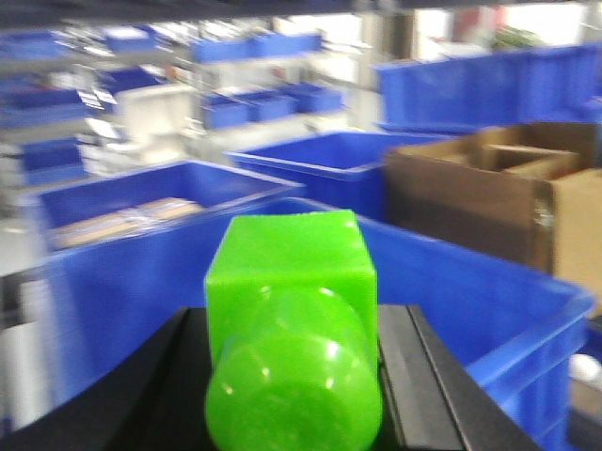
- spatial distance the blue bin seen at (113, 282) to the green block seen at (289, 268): 50.0cm.
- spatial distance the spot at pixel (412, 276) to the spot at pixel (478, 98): 64.6cm.
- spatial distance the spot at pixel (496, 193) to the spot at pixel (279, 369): 54.8cm.
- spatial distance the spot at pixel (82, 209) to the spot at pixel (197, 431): 92.8cm.
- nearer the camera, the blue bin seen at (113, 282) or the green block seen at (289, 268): The green block.
